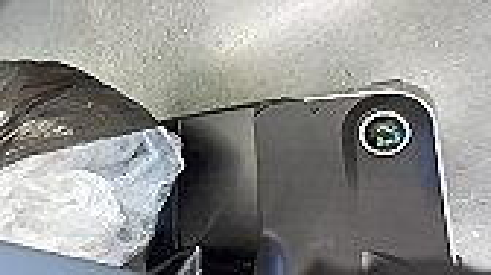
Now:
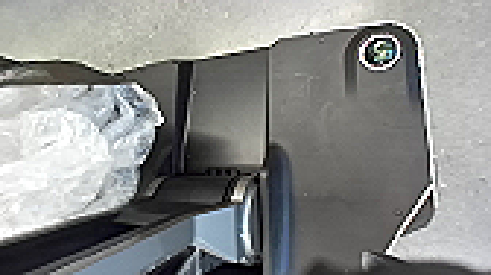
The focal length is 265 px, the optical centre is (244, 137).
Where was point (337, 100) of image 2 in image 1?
[336, 188]
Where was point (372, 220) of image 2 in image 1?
out of view
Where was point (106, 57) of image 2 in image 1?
hidden
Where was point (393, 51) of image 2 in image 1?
[400, 133]
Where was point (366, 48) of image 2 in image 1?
[367, 127]
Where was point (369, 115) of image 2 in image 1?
[375, 209]
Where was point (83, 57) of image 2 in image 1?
hidden
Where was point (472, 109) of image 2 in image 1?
out of view
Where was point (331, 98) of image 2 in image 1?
[329, 184]
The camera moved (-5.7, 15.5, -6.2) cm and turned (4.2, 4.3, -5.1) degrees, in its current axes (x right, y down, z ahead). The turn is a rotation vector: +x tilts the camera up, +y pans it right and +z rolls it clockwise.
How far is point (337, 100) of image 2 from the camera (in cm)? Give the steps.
In image 1: (336, 188)
Lens distortion: small
Corrected for the turn = (336, 188) rotated by (-4.2, -4.3, 5.1) degrees = (310, 214)
Shift in y = 214 - 100 = 114 px
Pixels from centre = 214 - 137 = 77 px
Depth = (focal length * move down - pixels from centre * move ahead) / shift = (265 * 15.5 - 77 * (-6.2)) / 114 = (4107.5 - (-477.4)) / 114 = 4584.9 / 114 = 40.2 cm
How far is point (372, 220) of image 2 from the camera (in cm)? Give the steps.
In image 1: out of view, so can't triangulate
Estimated depth ~ 36.2 cm
